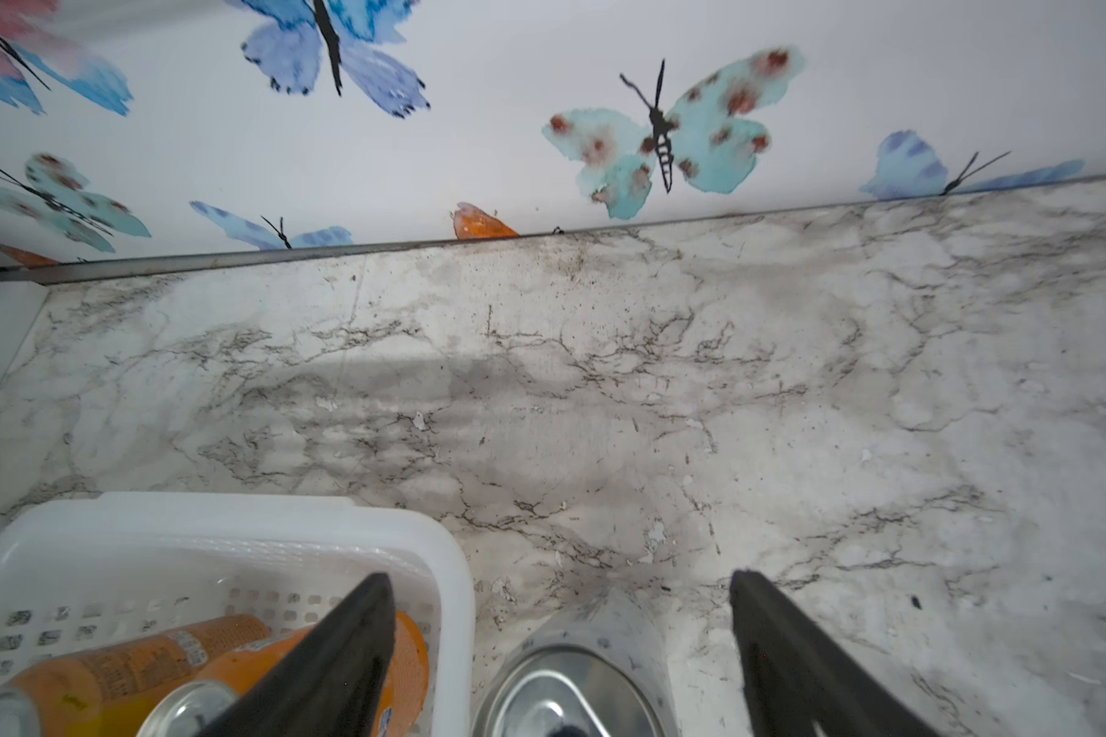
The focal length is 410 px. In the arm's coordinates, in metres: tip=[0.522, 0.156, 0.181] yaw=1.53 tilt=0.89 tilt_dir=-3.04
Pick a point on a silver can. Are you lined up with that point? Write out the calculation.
Silver can: at (579, 682)
Spot straight below the gripper: (604, 577)
Error right in the picture ≈ 0.002 m
Error up in the picture ≈ -0.019 m
Picture right, in the arm's axes = (cos(yaw), sin(yaw)) = (cos(1.53), sin(1.53)) = (0.041, 0.999)
Picture up, in the arm's axes = (-sin(yaw), cos(yaw)) = (-0.999, 0.041)
Move = error right × picture right + error up × picture up = 0.002 × (0.041, 0.999) + (-0.019) × (-0.999, 0.041) = (0.019, 0.001) m
New position = tip + move = (0.522, 0.156) + (0.019, 0.001) = (0.541, 0.157) m
Distance to move = √(0.019² + 0.001²) = 0.019 m
Lined up (within 0.02 m)? 0.019 < 0.02, so yes
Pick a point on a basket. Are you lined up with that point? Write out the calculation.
Basket: at (109, 569)
Spot straight below the gripper: (604, 577)
Error right in the picture ≈ -0.272 m
Error up in the picture ≈ 0.003 m
Picture right, in the arm's axes = (cos(yaw), sin(yaw)) = (cos(1.53), sin(1.53)) = (0.041, 0.999)
Picture up, in the arm's axes = (-sin(yaw), cos(yaw)) = (-0.999, 0.041)
Move = error right × picture right + error up × picture up = -0.272 × (0.041, 0.999) + 0.003 × (-0.999, 0.041) = (-0.014, -0.272) m
New position = tip + move = (0.522, 0.156) + (-0.014, -0.272) = (0.508, -0.116) m
Distance to move = √((-0.014)² + (-0.272)²) = 0.272 m
Lined up (within 0.02 m)? 0.272 ≥ 0.02, so no
